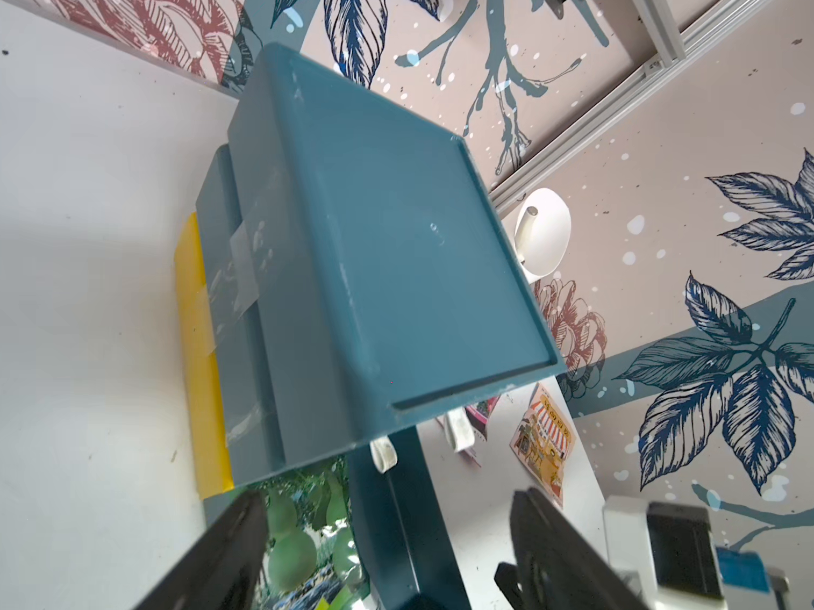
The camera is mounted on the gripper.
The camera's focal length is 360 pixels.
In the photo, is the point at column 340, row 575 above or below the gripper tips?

below

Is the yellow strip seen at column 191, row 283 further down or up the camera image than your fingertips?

up

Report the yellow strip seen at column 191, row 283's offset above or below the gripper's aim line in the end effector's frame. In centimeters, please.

3.3 cm down

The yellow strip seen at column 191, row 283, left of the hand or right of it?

left

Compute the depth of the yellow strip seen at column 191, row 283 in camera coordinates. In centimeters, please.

28.8 cm

